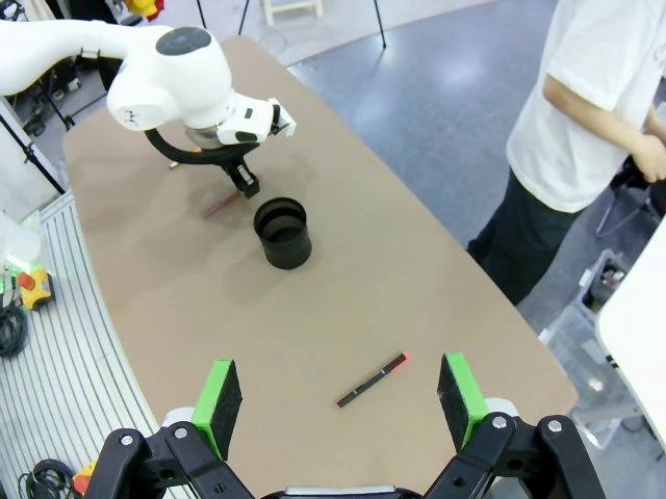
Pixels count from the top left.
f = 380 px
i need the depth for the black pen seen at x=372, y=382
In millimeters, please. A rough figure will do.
From the look of it, the black pen seen at x=372, y=382 is 549 mm from the camera.
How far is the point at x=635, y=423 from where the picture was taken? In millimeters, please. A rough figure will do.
The camera is separated from the point at x=635, y=423 by 1262 mm.
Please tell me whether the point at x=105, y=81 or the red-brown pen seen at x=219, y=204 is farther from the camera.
Comparing the point at x=105, y=81 with the red-brown pen seen at x=219, y=204, the object at greater depth is the point at x=105, y=81.
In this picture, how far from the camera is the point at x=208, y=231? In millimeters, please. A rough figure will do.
The estimated depth of the point at x=208, y=231 from the camera is 674 mm.
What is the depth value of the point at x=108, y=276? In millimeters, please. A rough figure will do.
The point at x=108, y=276 lies at roughly 642 mm from the camera.
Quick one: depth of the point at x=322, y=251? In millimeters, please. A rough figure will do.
The camera's distance to the point at x=322, y=251 comes out to 651 mm.
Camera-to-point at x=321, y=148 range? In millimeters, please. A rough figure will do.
The range from the camera to the point at x=321, y=148 is 745 mm.
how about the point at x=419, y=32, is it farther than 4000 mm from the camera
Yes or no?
no
